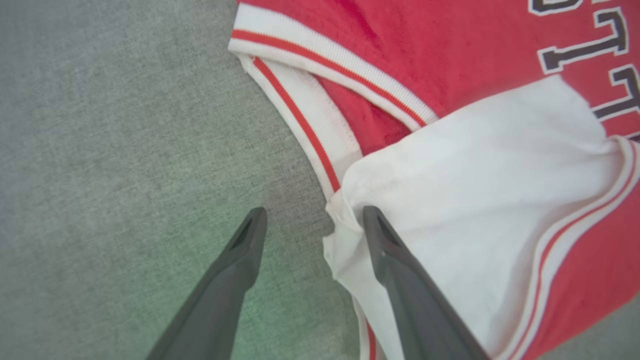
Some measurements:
Next, the distance between pixel (506, 120) and the sleeve at pixel (475, 200).
Answer:
I get 44 millimetres.
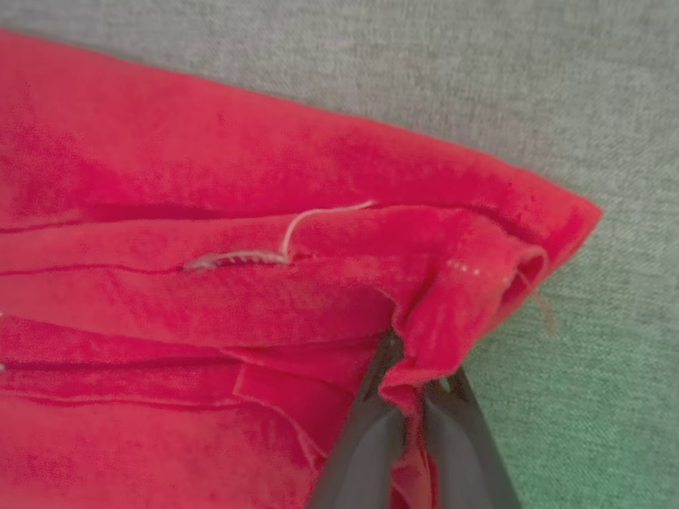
Next, the distance between pixel (290, 447) and the garment at pixel (215, 301).
Answer:
I get 37 millimetres.
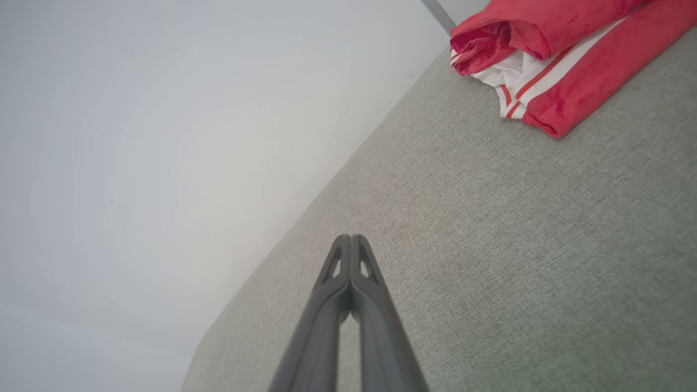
Next, the distance between the bench at pixel (490, 244) and the pale wall at pixel (163, 136).
Answer:
I get 633 millimetres.
